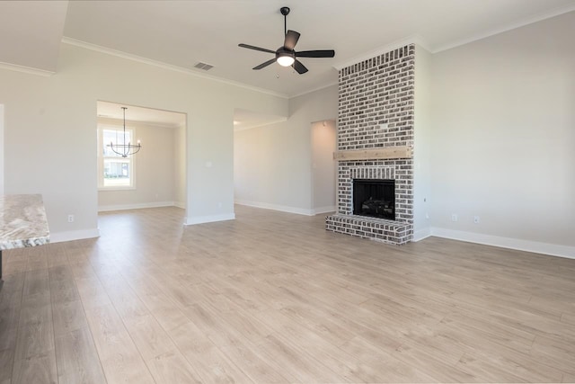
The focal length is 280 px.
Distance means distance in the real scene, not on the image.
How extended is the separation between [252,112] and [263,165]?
6.36 feet

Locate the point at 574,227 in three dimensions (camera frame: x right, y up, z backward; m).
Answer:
(3.68, -0.45, -3.64)

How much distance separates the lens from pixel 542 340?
73.6 inches

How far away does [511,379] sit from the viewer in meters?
1.51

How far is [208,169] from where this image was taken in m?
6.24

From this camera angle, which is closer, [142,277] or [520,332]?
[520,332]

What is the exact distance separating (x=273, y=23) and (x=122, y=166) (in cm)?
712

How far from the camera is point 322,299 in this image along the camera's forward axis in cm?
249

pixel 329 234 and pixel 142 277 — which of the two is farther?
pixel 329 234

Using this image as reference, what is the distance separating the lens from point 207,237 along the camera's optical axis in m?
4.82

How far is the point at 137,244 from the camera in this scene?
4398 millimetres

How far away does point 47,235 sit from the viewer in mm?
1359

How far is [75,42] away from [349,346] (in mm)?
5602

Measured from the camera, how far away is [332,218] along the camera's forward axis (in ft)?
17.4

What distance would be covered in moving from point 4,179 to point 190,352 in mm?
4320

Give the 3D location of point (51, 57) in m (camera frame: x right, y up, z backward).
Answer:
(-3.10, 1.77, -3.73)

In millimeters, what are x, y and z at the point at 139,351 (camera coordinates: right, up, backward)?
(-910, -979, -1748)

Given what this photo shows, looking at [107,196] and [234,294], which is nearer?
[234,294]

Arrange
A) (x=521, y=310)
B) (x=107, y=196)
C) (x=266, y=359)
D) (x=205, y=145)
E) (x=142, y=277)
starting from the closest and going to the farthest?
(x=266, y=359)
(x=521, y=310)
(x=142, y=277)
(x=205, y=145)
(x=107, y=196)

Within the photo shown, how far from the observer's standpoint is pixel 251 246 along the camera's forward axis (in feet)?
13.9

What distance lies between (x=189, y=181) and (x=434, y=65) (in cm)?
507

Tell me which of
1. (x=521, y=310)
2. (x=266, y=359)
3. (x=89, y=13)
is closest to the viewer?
(x=266, y=359)

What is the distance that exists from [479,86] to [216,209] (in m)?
5.38
